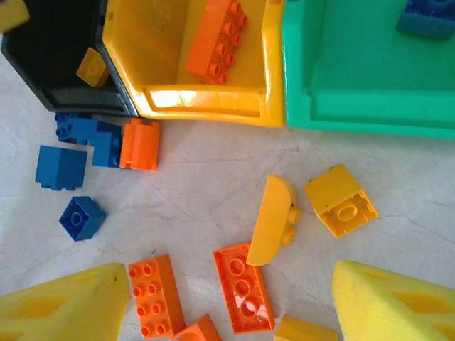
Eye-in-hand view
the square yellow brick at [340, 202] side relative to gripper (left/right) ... right
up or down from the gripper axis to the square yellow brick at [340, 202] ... down
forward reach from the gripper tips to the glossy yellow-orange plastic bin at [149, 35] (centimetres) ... 16.9
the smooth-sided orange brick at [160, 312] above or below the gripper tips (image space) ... below
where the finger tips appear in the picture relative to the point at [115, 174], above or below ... below
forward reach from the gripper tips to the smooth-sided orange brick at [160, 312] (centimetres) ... 8.4
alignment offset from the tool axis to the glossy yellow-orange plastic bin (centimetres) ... 5.9 to the left; 7.2 up
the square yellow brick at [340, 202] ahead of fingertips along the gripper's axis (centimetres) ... 7.7
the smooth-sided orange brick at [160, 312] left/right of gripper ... left
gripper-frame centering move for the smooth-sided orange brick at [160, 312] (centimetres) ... 5.4 to the left; 13.1 down
